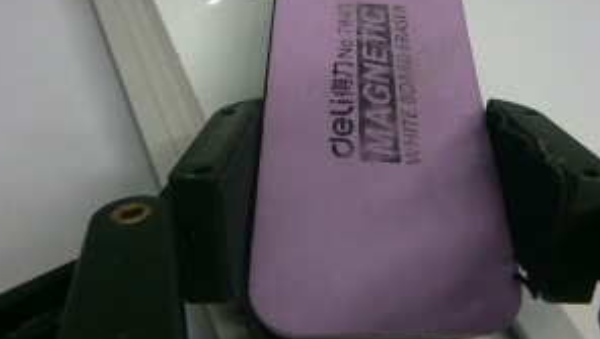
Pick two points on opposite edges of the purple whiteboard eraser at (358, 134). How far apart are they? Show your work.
Physical size: about 4.5 cm
Edge pixels: (264, 134), (487, 134)
Size in pixels = 487 - 264 = 223 px
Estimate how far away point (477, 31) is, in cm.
17.2
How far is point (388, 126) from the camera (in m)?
0.088
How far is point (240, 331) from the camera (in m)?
0.088
